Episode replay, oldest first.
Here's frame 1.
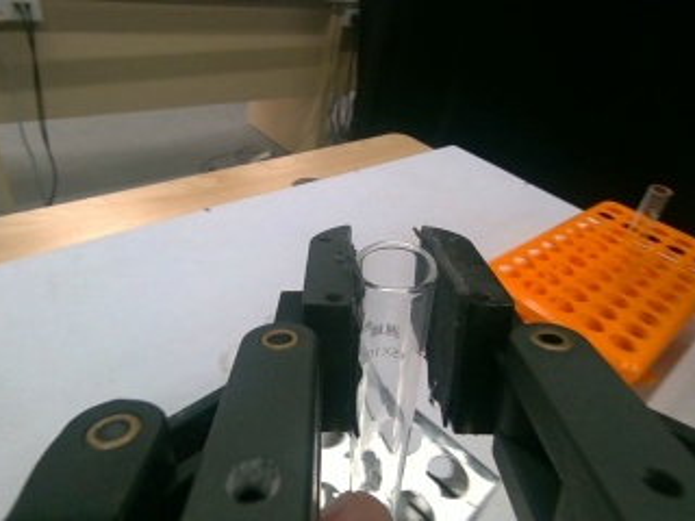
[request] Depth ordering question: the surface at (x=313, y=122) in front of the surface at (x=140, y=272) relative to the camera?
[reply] no
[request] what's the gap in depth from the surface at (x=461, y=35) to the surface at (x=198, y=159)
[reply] 605mm
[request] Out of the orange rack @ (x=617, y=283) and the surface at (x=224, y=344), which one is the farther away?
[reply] the orange rack @ (x=617, y=283)
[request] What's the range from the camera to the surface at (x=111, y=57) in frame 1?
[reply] 1379mm
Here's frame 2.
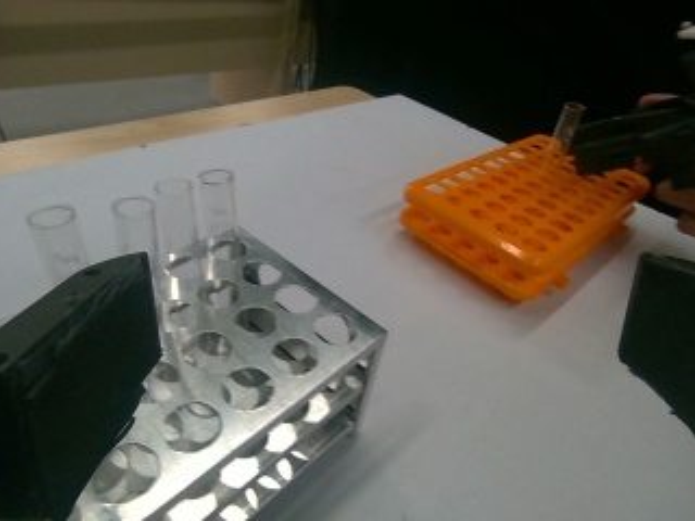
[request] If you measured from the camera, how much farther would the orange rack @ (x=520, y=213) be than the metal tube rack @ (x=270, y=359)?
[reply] 183mm
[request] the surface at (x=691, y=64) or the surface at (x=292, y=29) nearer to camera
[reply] the surface at (x=691, y=64)
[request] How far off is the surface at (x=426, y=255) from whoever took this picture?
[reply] 385mm
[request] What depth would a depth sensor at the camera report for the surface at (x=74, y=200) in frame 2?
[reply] 363mm
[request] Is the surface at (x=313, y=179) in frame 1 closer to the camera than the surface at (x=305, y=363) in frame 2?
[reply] no
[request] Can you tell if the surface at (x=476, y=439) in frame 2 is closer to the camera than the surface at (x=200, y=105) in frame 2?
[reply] yes
